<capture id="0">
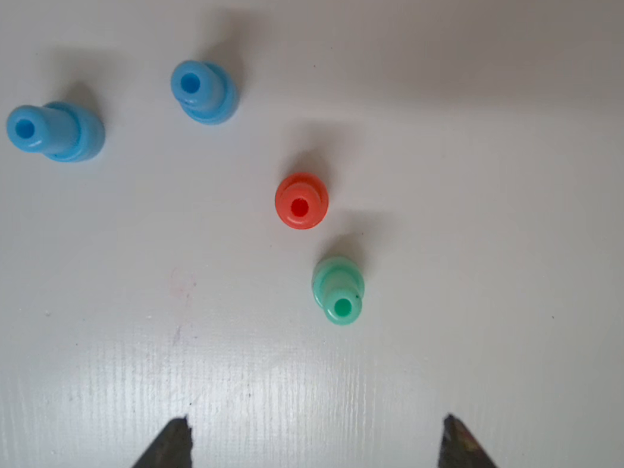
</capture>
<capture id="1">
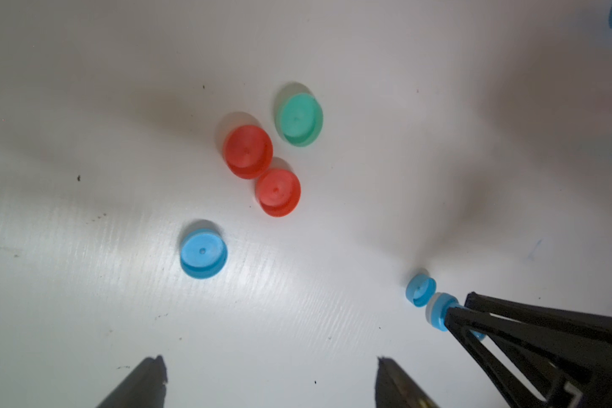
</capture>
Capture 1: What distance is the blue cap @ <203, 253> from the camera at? 16.1 cm.
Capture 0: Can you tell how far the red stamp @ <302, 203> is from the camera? 17.7 cm.
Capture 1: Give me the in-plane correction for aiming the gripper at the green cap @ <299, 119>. Right by 1.7 cm; up by 6.0 cm.
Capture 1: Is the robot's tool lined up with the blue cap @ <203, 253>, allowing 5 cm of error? Yep.
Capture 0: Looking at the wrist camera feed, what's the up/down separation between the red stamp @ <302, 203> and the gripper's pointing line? Up by 1.5 cm.
